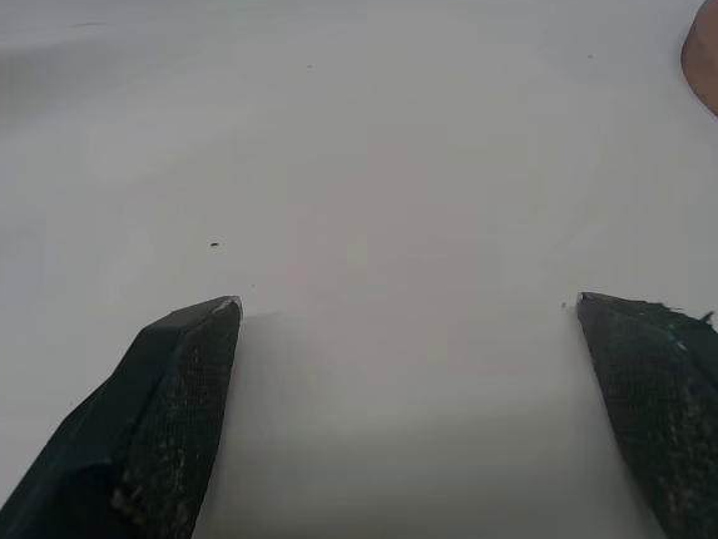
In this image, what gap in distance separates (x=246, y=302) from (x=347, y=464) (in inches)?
1.69

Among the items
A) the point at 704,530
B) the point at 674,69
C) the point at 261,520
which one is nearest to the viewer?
the point at 704,530

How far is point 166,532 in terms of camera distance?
0.220 feet

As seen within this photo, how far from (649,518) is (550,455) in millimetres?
17

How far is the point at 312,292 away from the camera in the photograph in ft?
0.369

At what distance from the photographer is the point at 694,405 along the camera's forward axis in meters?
0.065

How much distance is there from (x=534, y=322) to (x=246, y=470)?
0.064 m

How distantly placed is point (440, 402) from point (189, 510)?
4.7cm

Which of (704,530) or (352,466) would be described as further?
(352,466)

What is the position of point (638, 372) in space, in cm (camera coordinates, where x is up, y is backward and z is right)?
(-1.6, -7.7, 4.4)

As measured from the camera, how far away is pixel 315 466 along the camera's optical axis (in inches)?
3.50

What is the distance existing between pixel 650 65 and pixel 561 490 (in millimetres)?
162

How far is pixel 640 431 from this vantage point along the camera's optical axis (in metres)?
0.076

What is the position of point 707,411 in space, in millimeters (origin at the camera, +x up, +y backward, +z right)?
(-18, -63, 45)

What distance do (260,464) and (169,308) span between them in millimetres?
43

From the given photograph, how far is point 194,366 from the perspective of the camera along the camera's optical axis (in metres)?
0.078

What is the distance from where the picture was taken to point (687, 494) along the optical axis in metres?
0.066

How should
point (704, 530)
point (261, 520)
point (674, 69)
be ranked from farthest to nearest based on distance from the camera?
point (674, 69) > point (261, 520) > point (704, 530)

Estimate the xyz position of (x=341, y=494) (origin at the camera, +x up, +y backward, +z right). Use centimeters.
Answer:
(-3.9, -8.6, -0.3)

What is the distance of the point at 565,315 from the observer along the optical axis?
105mm

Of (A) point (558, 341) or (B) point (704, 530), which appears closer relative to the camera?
(B) point (704, 530)

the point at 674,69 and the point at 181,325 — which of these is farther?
the point at 674,69

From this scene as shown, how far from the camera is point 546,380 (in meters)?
0.097
